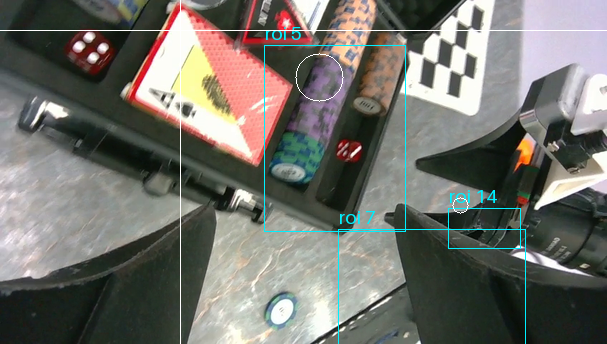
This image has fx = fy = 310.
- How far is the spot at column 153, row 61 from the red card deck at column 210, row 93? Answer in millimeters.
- 36 mm
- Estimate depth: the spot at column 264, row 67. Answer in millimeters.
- 215 mm
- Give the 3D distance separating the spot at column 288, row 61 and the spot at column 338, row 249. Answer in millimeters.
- 231 mm
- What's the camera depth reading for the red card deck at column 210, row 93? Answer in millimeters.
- 193 mm
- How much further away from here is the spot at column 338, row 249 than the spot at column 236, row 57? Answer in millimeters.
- 174 mm
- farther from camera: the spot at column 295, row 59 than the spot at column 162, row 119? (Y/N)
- Y
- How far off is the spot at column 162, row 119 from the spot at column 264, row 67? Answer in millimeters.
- 77 mm
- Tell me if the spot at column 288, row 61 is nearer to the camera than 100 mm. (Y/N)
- N
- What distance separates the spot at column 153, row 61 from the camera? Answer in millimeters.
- 172 mm
